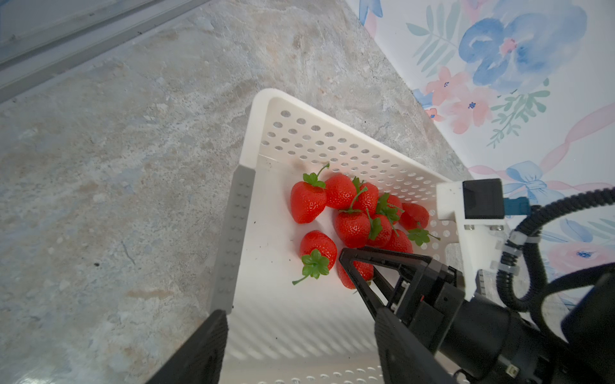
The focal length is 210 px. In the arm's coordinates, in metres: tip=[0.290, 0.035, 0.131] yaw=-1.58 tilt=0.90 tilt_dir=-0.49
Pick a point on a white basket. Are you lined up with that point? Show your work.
White basket: pixel (302, 330)
Spot straight below the gripper: (235, 291)
Offset right in the picture ≈ 0.068 m
Offset up in the picture ≈ -0.037 m
Picture right, in the arm's axes = (cos(yaw), sin(yaw)) = (cos(-1.58), sin(-1.58)) = (-0.009, -1.000)
Picture up, in the arm's axes = (-sin(yaw), cos(yaw)) = (1.000, -0.009)
Move = offset right × picture right + offset up × picture up = 0.068 × (-0.009, -1.000) + (-0.037) × (1.000, -0.009) = (-0.038, -0.068) m
New position = tip + move = (0.290, 0.035) + (-0.038, -0.068) = (0.252, -0.033) m
Distance to move = √((-0.038)² + (-0.068)²) = 0.078 m
Lined up (within 0.02 m)? 0.078 ≥ 0.02, so no
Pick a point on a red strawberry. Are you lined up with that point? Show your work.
Red strawberry: pixel (308, 194)
Spot straight below the gripper: (235, 291)
Offset right in the picture ≈ 0.055 m
Offset up in the picture ≈ 0.085 m
Picture right, in the arm's axes = (cos(yaw), sin(yaw)) = (cos(-1.58), sin(-1.58)) = (-0.009, -1.000)
Picture up, in the arm's axes = (-sin(yaw), cos(yaw)) = (1.000, -0.009)
Move = offset right × picture right + offset up × picture up = 0.055 × (-0.009, -1.000) + 0.085 × (1.000, -0.009) = (0.085, -0.056) m
New position = tip + move = (0.290, 0.035) + (0.085, -0.056) = (0.375, -0.021) m
Distance to move = √(0.085² + (-0.056)²) = 0.102 m
Lined up (within 0.02 m)? 0.102 ≥ 0.02, so no
